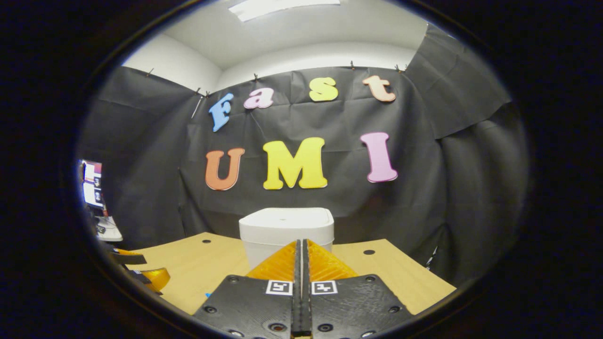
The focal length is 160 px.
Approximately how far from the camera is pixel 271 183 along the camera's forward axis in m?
0.82

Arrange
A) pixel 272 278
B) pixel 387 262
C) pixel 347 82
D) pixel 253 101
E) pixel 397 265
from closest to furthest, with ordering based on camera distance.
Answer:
pixel 272 278 < pixel 397 265 < pixel 387 262 < pixel 347 82 < pixel 253 101

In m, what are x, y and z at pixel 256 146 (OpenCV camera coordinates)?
(-0.290, -0.200, 0.879)

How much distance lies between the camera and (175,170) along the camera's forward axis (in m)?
0.84

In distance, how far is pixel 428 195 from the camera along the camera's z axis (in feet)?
2.04

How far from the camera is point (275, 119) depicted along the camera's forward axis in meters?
0.88

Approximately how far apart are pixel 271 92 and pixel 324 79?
404 millimetres

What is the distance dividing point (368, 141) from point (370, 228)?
0.53m

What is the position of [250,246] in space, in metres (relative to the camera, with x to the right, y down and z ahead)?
(-0.111, 0.171, 0.270)

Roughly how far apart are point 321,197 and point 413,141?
2.120ft

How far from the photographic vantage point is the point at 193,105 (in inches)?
37.88

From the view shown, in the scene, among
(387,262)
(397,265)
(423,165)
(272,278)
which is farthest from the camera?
(423,165)

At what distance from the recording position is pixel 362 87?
78.6cm

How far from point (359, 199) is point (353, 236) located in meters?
0.23

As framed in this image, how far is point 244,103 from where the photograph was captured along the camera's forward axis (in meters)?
0.95

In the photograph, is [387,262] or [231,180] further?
[231,180]

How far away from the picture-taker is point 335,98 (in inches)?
32.89

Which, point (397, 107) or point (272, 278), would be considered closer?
point (272, 278)

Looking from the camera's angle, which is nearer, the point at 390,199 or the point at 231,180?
the point at 390,199

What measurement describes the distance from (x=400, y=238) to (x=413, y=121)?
778 millimetres

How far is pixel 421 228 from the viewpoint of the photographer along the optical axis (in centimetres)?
61.5

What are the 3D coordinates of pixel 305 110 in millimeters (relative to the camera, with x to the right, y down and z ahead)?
(10, -457, 864)

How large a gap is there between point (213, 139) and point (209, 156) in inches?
5.85
